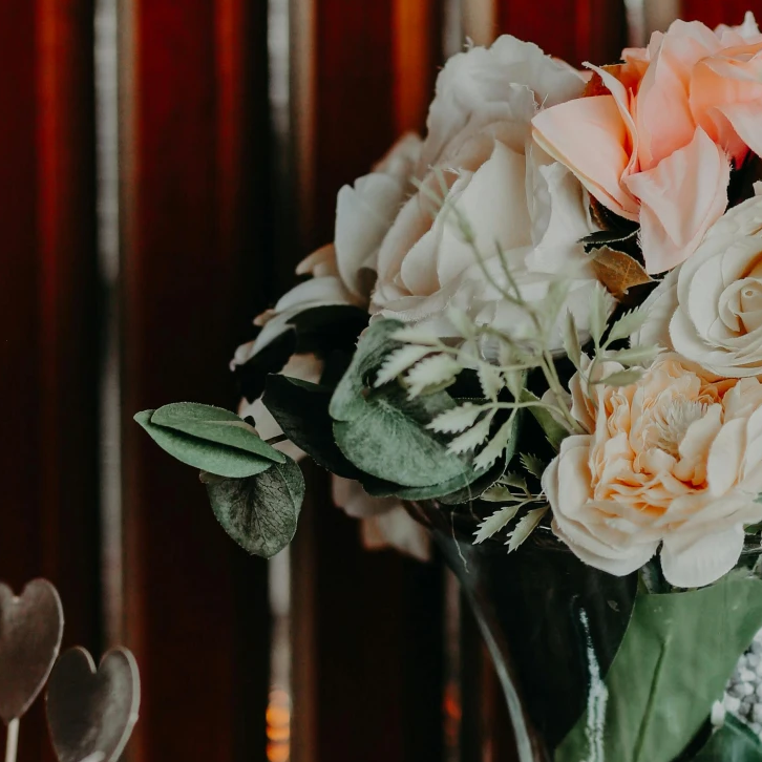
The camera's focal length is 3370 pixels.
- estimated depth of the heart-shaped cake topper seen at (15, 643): 41.0 in
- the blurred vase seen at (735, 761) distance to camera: 38.9 in
